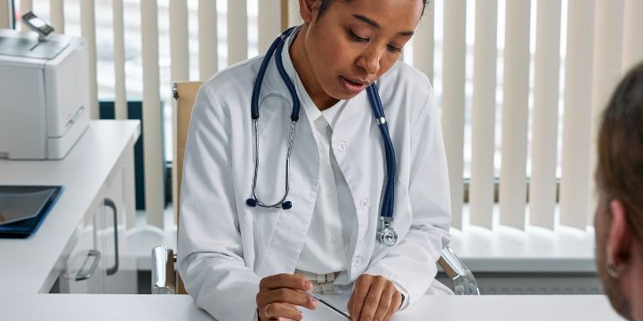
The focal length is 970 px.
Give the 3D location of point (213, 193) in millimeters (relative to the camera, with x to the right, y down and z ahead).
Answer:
(-178, 54, 1604)

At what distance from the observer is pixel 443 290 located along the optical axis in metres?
1.73

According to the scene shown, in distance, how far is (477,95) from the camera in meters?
2.77

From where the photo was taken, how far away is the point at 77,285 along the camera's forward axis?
6.49ft

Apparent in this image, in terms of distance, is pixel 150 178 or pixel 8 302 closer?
pixel 8 302

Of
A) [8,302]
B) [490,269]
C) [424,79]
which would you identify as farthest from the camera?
[490,269]

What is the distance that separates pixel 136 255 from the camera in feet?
8.92

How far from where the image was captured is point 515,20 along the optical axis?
8.92ft

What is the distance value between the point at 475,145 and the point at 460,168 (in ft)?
0.26

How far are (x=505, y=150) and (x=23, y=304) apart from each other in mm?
1679

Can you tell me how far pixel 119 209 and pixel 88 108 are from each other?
313mm

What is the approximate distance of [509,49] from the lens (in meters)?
2.74

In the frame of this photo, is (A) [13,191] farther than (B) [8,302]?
Yes

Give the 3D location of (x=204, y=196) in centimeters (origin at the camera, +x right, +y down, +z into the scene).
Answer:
(-19, 6, 160)

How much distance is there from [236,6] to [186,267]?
1.31m

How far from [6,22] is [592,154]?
5.64ft

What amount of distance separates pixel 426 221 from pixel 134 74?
137 cm

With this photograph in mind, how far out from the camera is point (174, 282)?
1.83 metres

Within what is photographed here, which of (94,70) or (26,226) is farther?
(94,70)

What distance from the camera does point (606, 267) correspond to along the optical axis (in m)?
0.83

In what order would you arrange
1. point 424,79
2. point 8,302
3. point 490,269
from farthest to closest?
point 490,269
point 424,79
point 8,302

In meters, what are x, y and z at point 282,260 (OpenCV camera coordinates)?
(-0.07, 0.17, 1.66)

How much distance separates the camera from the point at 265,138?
1680mm
